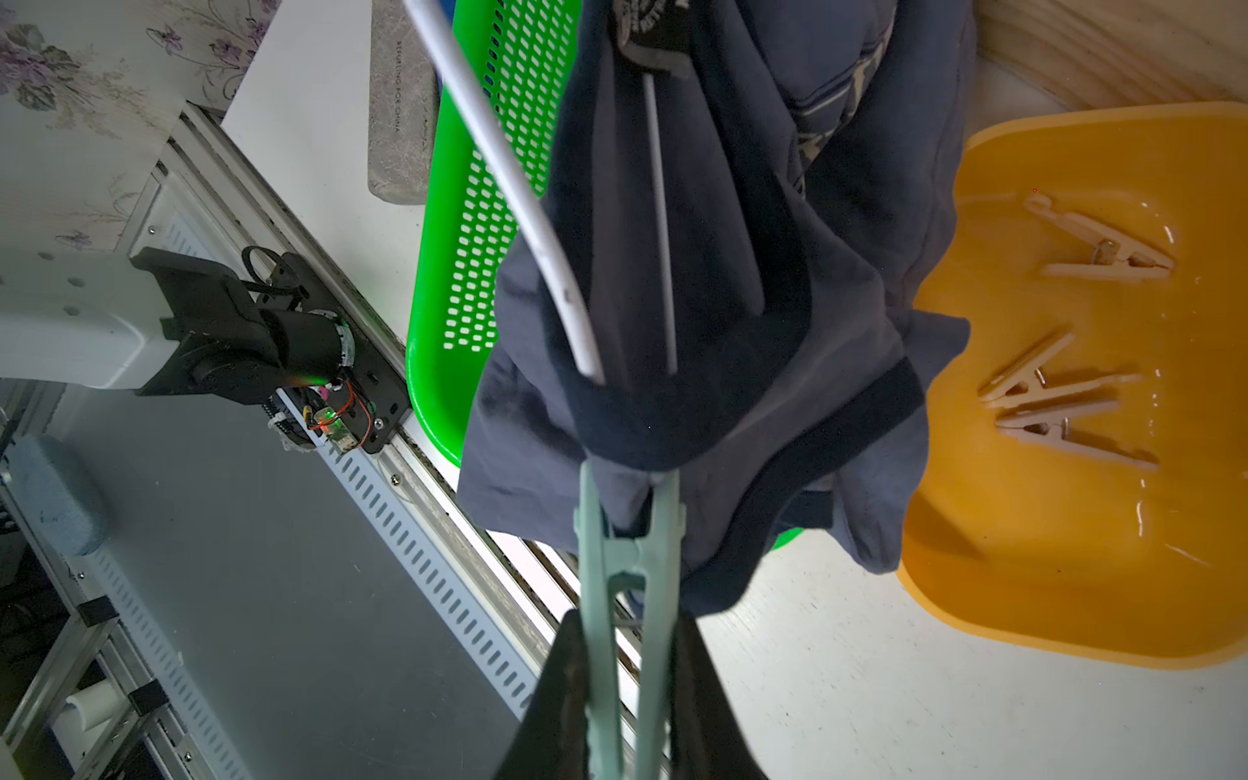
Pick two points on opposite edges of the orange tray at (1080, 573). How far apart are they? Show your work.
Actual span ≈ 25.0 cm
Edge pixels: (1072, 114), (1072, 654)
Span in pixels = 654 - 114 = 540 px
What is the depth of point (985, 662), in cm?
28.3
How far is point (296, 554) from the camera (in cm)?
44.6
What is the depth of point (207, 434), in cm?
47.6
